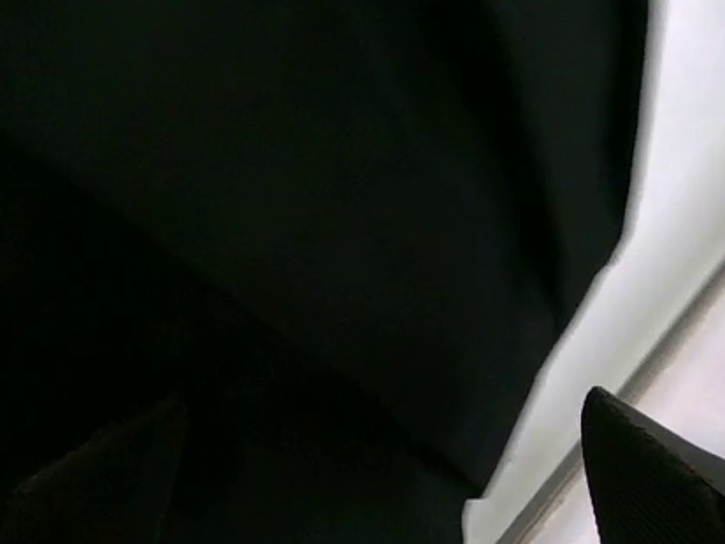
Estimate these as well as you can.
[request] Say the depth of the point at (158, 258). (Unit: centimeters) Return JSON.
[reply] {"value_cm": 12.6}
[request] What's the z-distance of the point at (625, 306) from the camera in centimeters? Return JSON.
[reply] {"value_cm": 33.0}
[request] Is the point at (309, 313) further away from the camera than the point at (704, 444)? Return JSON.
[reply] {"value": false}
